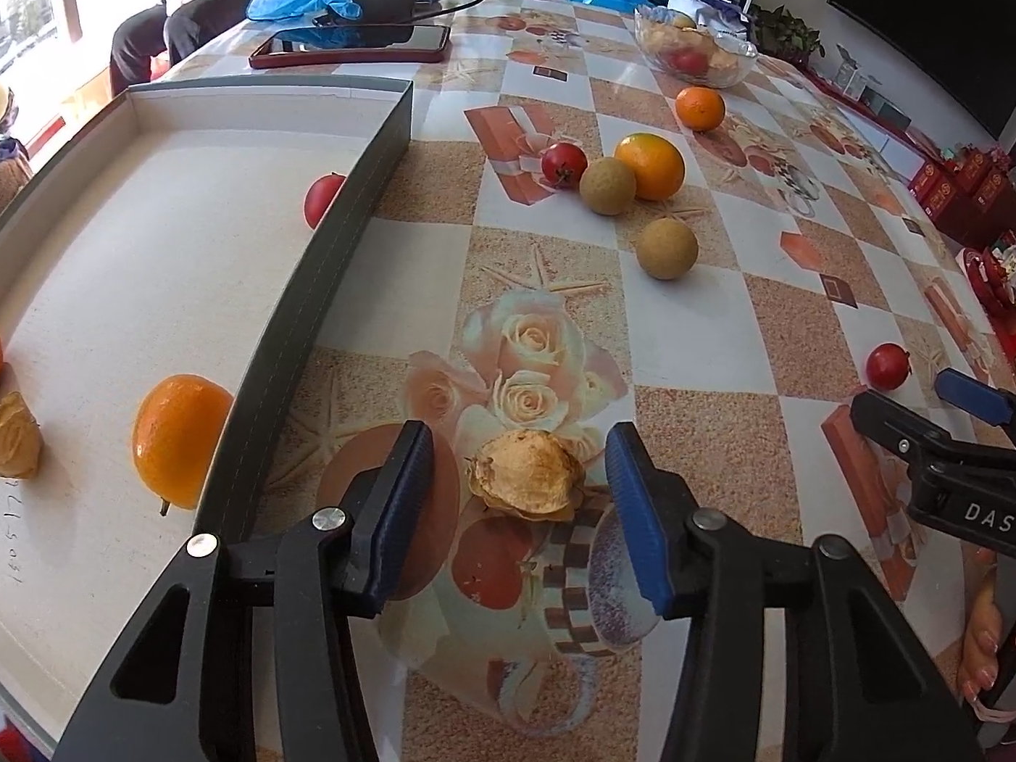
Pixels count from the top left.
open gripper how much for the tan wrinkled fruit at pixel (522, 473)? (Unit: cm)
About 3.0 centimeters.
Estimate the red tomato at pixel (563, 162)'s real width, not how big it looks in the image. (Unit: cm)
I'd put it at 2.1 centimeters.
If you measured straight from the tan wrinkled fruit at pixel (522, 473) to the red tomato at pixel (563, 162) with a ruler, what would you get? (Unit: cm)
I'd say 14.3 centimeters.
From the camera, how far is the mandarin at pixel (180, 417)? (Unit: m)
Estimated at 0.084 meters.
